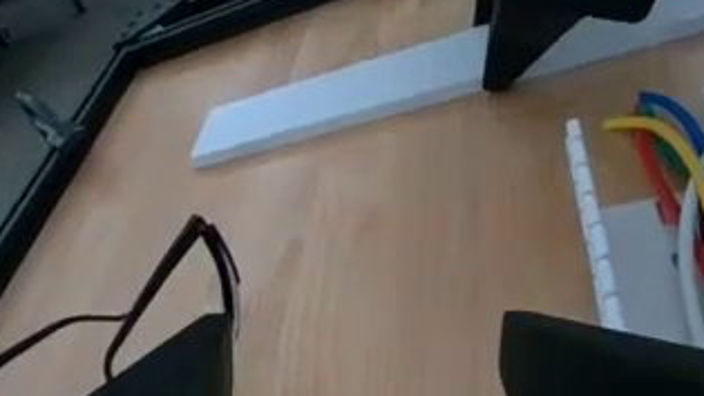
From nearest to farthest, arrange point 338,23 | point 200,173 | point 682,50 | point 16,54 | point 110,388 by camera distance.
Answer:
point 110,388 < point 682,50 < point 200,173 < point 338,23 < point 16,54

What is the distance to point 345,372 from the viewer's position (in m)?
0.280

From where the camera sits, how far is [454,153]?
0.351 meters

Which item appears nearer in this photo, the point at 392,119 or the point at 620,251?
the point at 620,251

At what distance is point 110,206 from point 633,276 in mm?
322

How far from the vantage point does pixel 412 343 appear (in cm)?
27.7

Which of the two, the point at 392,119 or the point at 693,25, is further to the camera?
the point at 392,119

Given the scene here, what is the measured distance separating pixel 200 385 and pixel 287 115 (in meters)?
0.363

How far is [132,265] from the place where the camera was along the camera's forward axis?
394mm

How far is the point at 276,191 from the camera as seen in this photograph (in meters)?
0.391

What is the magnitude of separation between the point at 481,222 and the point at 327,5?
0.930 ft

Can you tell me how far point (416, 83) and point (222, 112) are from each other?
0.142m

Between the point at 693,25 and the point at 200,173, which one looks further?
the point at 200,173

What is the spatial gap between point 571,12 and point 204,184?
23.1 cm

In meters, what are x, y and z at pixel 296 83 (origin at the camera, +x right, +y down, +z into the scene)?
(-0.036, -0.072, 0.459)

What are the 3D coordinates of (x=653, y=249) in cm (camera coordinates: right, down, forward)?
(10.7, 1.9, 26.4)

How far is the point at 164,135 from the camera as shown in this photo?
0.496 meters

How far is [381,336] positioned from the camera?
28.6cm

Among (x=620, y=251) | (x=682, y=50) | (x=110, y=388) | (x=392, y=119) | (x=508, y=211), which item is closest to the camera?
(x=110, y=388)

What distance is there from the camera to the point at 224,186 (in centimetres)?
41.4

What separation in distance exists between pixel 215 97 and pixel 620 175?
298 millimetres

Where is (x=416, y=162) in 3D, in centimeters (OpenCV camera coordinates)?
(3.1, -1.7, 35.8)

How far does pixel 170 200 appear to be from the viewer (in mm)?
429
